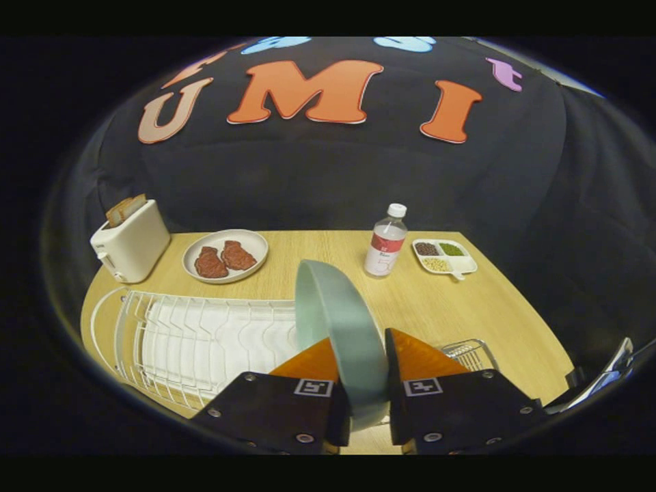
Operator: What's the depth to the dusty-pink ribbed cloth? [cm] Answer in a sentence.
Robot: I don't see the dusty-pink ribbed cloth anywhere in the frame.
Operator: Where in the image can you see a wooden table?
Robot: <438, 307>
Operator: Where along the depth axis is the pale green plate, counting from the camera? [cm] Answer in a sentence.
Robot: It's 9.7 cm away.
